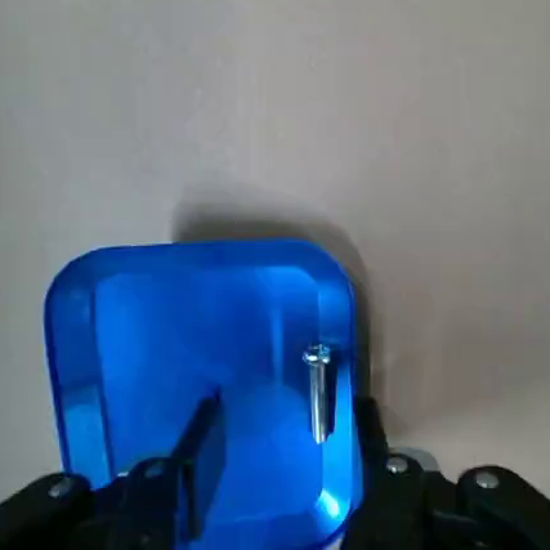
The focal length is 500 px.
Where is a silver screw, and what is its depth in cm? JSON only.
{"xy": [318, 353], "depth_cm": 14.6}
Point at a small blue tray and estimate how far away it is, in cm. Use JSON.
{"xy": [157, 327], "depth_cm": 15.1}
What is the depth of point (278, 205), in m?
0.155
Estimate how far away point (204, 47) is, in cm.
15.1
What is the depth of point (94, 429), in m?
0.153
